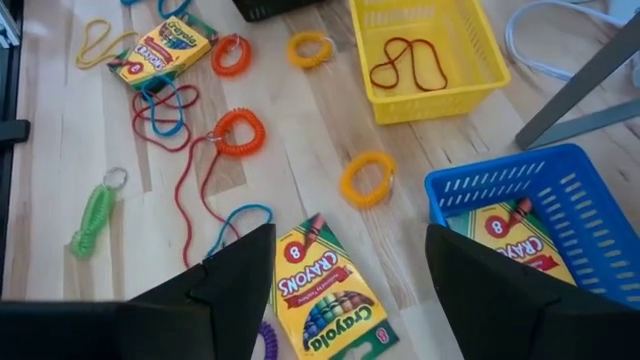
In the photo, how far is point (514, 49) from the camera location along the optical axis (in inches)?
13.06

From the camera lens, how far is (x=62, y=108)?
364mm

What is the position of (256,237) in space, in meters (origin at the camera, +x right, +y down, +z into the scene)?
(-0.018, 0.016, 0.092)

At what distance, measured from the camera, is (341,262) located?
0.257 metres

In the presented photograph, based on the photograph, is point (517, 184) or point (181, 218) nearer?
point (517, 184)

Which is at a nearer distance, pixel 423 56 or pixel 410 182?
pixel 410 182

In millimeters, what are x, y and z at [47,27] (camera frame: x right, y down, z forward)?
(-358, -203, 424)

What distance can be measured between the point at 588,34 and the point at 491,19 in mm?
96

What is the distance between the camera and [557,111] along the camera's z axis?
0.780ft

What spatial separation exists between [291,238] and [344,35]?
0.790 ft

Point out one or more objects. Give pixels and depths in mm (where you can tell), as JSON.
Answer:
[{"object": "red rubber band", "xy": [417, 71]}, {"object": "crayon box", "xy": [325, 294], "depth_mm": 248}]

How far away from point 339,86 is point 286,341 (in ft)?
0.803

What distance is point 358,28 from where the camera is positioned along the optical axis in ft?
0.958

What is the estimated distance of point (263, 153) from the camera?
316mm

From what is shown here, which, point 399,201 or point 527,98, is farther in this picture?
point 527,98

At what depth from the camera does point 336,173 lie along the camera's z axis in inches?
11.84

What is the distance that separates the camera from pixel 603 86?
0.310 m

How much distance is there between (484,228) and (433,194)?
6.8 cm
